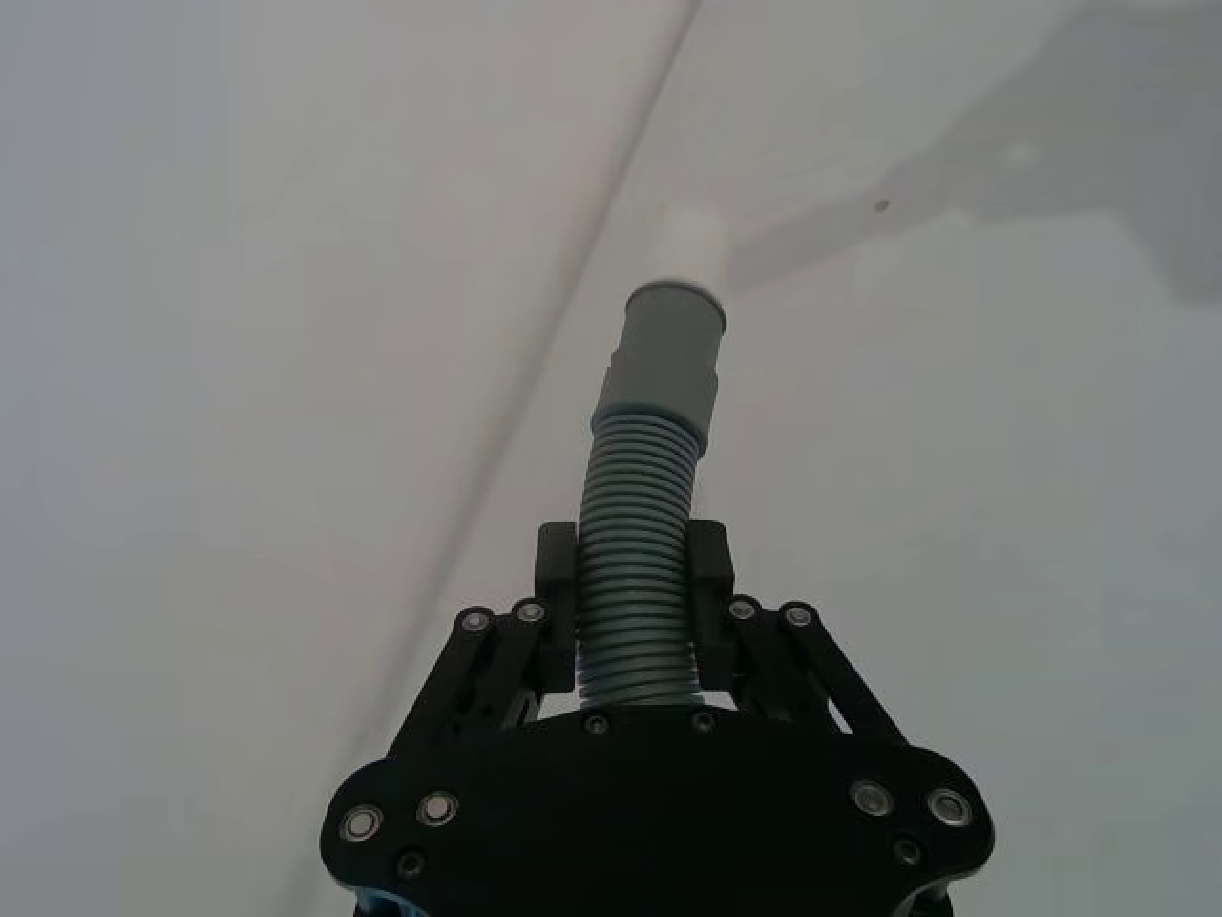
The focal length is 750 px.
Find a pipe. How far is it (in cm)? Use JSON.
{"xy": [640, 488], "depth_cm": 15.7}
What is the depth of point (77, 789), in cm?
29.6
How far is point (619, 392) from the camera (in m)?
0.16
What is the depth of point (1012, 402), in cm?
22.8
